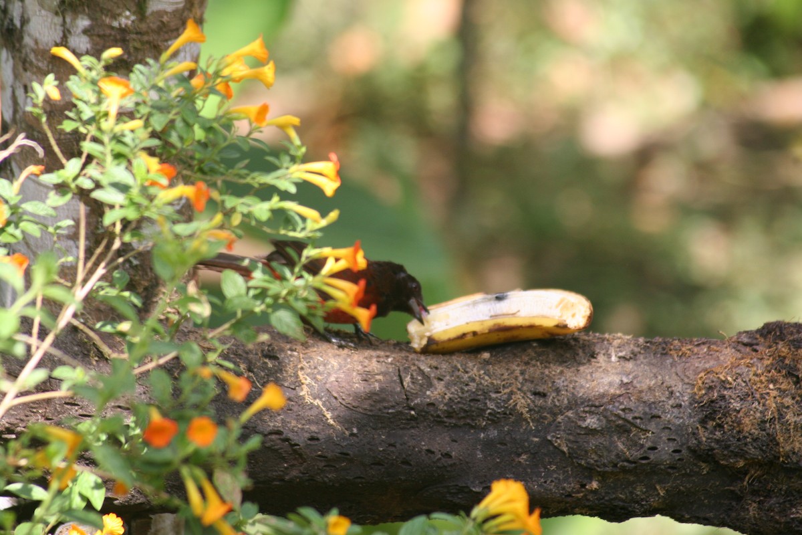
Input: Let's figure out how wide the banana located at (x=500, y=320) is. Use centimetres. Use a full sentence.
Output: From the image, the width of the banana located at (x=500, y=320) is estimated at 4.1 centimetres.
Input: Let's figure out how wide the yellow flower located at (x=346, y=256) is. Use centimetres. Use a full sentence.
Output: From the image, the width of the yellow flower located at (x=346, y=256) is estimated at 1.6 centimetres.
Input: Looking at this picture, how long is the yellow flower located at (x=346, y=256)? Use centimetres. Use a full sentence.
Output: The longest visible dimension of the yellow flower located at (x=346, y=256) is 3.5 centimetres.
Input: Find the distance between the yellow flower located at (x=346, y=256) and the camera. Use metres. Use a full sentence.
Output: Along the camera's viewing axis, the yellow flower located at (x=346, y=256) is 0.791 metres out.
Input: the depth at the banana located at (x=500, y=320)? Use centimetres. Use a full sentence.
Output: The z-distance from the camera to the banana located at (x=500, y=320) is 98.5 centimetres.
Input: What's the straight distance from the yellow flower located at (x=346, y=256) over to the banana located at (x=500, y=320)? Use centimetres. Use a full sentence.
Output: Measured point to point, the yellow flower located at (x=346, y=256) and the banana located at (x=500, y=320) are 23.3 centimetres apart.
